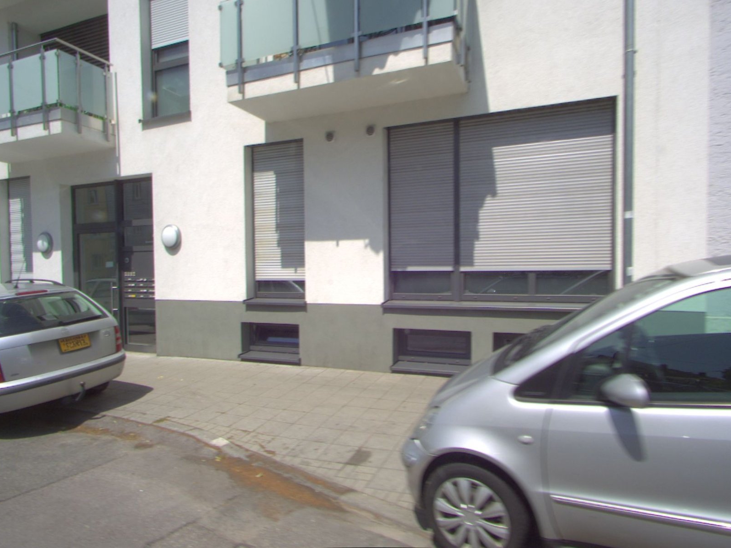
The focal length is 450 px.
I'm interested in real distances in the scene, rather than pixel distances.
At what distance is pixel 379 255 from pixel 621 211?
3.02 m

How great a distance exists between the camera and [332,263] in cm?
657

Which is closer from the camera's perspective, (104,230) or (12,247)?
(104,230)

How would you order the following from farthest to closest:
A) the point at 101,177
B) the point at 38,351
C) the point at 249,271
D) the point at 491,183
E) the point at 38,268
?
the point at 38,268
the point at 101,177
the point at 249,271
the point at 491,183
the point at 38,351

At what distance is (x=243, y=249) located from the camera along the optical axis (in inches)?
284

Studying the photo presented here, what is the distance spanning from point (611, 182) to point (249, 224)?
5190mm

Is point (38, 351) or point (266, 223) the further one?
point (266, 223)

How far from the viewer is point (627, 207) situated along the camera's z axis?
4948 millimetres

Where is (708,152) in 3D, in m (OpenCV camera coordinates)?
(3.69, -1.26, 4.76)

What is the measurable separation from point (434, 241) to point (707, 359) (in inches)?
141

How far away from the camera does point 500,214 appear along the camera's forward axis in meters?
5.81

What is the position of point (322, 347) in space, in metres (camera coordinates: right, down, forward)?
(-0.63, 1.04, 6.61)

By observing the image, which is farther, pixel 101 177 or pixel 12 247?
pixel 12 247

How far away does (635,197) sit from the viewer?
494cm

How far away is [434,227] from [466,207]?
49cm

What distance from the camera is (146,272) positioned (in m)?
8.30

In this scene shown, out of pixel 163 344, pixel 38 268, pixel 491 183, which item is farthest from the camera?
pixel 38 268

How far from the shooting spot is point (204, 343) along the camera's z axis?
752 centimetres

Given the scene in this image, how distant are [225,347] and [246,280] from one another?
1125 millimetres

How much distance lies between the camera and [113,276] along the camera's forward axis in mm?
10119

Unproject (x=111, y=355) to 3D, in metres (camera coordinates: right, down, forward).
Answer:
(-2.94, 0.91, 5.26)

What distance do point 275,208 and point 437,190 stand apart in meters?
2.63

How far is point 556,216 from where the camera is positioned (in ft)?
18.2
